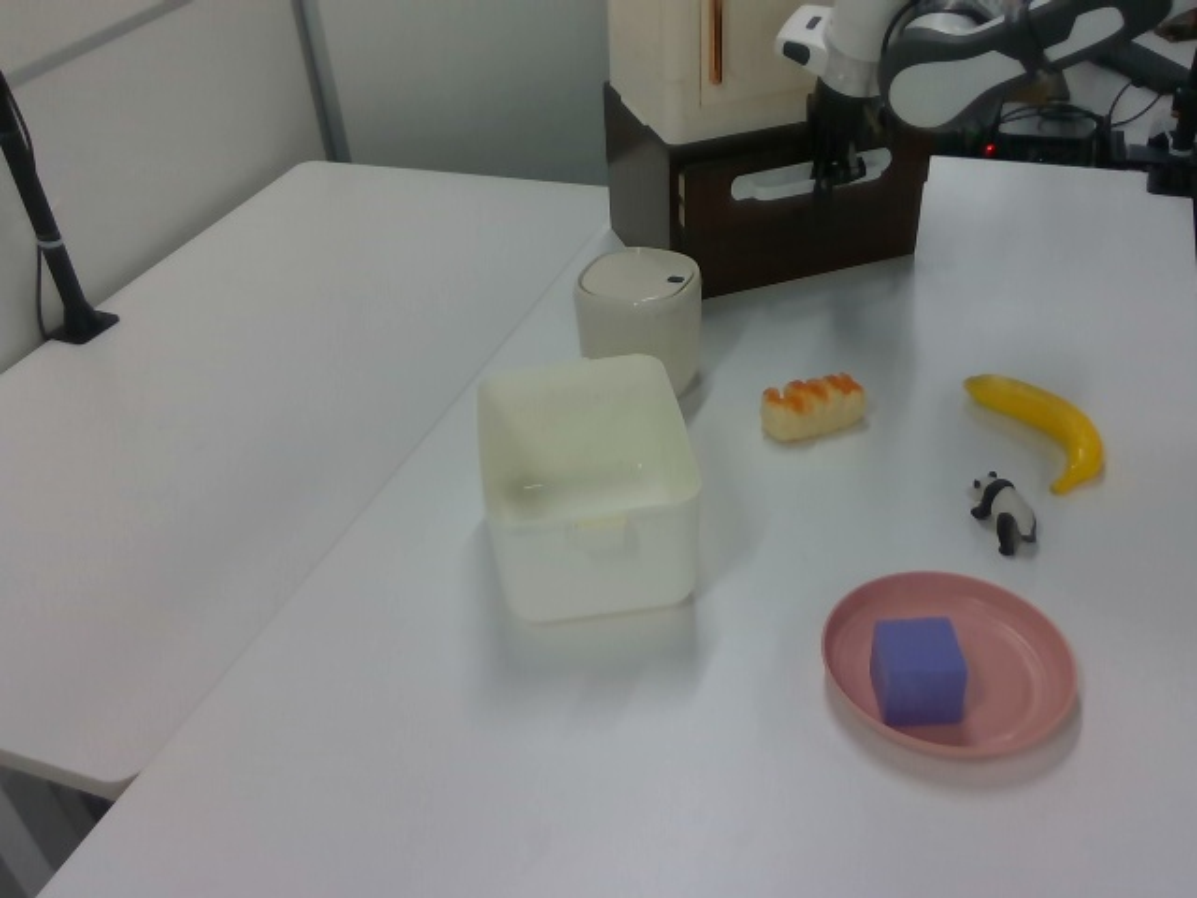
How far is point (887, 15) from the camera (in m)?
1.094
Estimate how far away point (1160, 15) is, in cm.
92.5
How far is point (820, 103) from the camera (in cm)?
123.1
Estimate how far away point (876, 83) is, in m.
1.169
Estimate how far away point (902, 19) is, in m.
1.102
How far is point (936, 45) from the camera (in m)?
1.015
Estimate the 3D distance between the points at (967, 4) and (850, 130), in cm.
21.0
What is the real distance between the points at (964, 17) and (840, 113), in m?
0.199
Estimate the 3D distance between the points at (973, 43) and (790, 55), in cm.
24.6
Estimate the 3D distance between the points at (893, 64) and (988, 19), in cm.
9.4
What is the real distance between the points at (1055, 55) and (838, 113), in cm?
28.0
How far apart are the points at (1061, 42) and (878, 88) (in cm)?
24.0
